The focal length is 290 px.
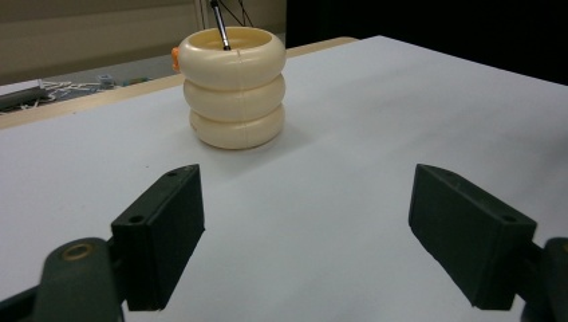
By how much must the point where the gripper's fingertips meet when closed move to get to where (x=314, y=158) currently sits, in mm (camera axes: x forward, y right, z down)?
(178, 21, -8)

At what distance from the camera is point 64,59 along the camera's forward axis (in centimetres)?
133.8

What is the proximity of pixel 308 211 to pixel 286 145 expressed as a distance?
0.307ft

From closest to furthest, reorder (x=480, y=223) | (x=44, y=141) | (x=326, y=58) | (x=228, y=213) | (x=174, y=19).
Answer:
(x=480, y=223), (x=228, y=213), (x=44, y=141), (x=326, y=58), (x=174, y=19)

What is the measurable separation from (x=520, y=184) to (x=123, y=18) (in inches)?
63.47

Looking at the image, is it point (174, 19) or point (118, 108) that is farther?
point (174, 19)

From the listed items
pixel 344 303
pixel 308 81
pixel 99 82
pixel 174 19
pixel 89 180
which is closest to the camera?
pixel 344 303

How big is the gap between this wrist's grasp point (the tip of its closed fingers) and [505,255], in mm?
63

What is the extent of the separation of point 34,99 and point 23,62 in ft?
2.547

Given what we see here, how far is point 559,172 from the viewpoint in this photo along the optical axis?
0.281m

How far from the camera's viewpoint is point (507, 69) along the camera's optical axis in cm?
78.4

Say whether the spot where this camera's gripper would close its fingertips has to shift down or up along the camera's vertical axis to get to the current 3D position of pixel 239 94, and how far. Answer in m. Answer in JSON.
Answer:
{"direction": "up", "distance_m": 0.065}

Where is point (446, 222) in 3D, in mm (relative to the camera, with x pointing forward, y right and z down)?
(86, 49, 18)

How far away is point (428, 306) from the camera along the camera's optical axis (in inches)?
6.93

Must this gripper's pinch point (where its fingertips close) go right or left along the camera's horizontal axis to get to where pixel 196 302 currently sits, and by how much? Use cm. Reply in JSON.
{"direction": "left", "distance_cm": 6.3}

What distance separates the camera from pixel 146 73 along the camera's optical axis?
70.41 inches

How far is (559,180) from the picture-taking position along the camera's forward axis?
27.1 cm

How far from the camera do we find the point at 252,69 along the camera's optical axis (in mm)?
246

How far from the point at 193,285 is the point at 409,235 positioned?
158 mm

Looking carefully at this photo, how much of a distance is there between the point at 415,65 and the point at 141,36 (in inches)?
54.62

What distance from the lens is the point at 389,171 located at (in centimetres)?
27.8

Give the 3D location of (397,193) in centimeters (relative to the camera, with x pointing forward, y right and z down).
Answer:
(25.4, 10.0, 2.9)

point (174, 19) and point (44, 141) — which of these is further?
point (174, 19)

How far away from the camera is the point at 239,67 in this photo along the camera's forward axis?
24.1 cm

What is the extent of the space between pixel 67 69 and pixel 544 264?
1.749m

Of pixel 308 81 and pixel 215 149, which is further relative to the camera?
pixel 308 81

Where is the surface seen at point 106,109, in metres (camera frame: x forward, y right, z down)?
(0.369, -0.226, -0.065)
